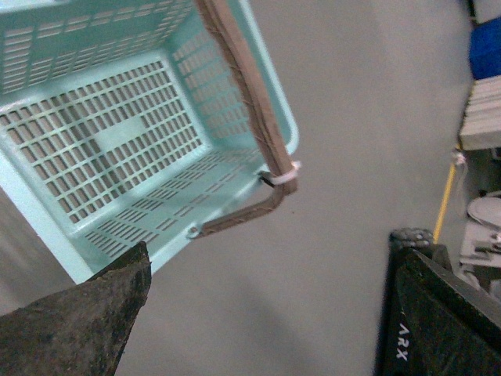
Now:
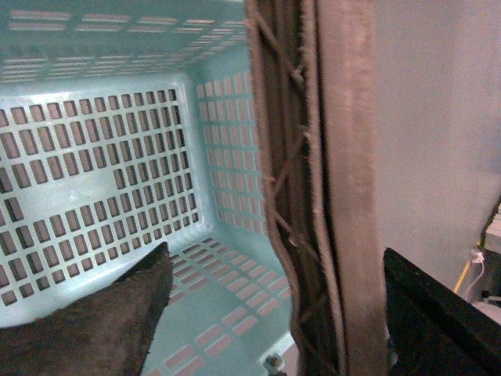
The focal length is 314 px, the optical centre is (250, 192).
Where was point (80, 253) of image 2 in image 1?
[136, 170]
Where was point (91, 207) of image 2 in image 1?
[134, 140]
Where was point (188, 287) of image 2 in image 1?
[206, 170]
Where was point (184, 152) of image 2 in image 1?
[177, 99]
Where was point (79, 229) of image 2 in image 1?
[131, 155]
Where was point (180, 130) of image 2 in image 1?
[171, 86]
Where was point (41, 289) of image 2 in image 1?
[121, 193]
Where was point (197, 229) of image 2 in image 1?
[202, 149]
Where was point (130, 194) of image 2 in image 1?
[153, 130]
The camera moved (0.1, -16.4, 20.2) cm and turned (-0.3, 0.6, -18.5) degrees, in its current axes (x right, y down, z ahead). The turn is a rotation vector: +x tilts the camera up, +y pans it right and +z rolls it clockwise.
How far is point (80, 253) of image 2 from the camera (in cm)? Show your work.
Match in image 1: (136, 170)
Lens distortion: small
Without the rotation = (136, 170) rotated by (0.3, -0.6, 18.5) degrees = (145, 133)
Parallax in y = 133 - 253 = -120 px
Pixels from centre = 133 - 192 = -59 px
Depth = (focal length · move down - pixels from centre · move ahead) / parallax = (314 · (-16.4) - (-59) · 20.2) / (-120) = (-5149.6 - (-1191.8)) / (-120) = -3957.8 / (-120) = 33.0 cm
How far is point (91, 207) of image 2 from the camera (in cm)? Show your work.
Match in image 1: (134, 140)
Lens distortion: small
Without the rotation = (134, 140) rotated by (0.3, -0.6, 18.5) degrees = (153, 103)
Parallax in y = 103 - 207 = -104 px
Pixels from centre = 103 - 192 = -89 px
Depth = (focal length · move down - pixels from centre · move ahead) / parallax = (314 · (-16.4) - (-89) · 20.2) / (-104) = (-5149.6 - (-1797.8)) / (-104) = -3351.8 / (-104) = 32.2 cm
